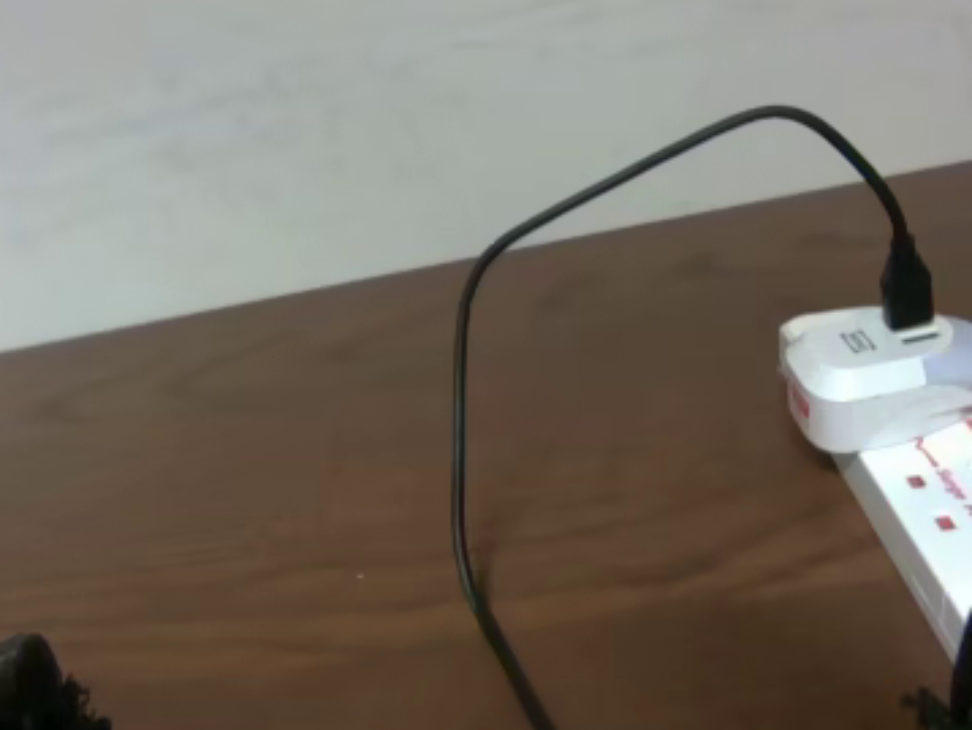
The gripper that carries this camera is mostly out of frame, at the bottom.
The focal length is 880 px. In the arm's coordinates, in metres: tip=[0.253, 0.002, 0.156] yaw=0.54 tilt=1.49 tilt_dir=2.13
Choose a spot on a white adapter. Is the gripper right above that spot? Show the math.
White adapter: at (883, 383)
Spot straight below the gripper: below the picture
Error right in the picture ≈ 0.122 m
Error up in the picture ≈ 0.210 m
Picture right, in the arm's axes = (cos(yaw), sin(yaw)) = (cos(0.54), sin(0.54)) = (0.858, 0.514)
Picture up, in the arm's axes = (-sin(yaw), cos(yaw)) = (-0.514, 0.858)
Move = error right × picture right + error up × picture up = 0.122 × (0.858, 0.514) + 0.210 × (-0.514, 0.858) = (-0.003, 0.243) m
New position = tip + move = (0.253, 0.002) + (-0.003, 0.243) = (0.250, 0.245) m
Length of the move = √((-0.003)² + 0.243²) = 0.243 m
Lined up (within 0.02 m)? 0.243 ≥ 0.02, so no
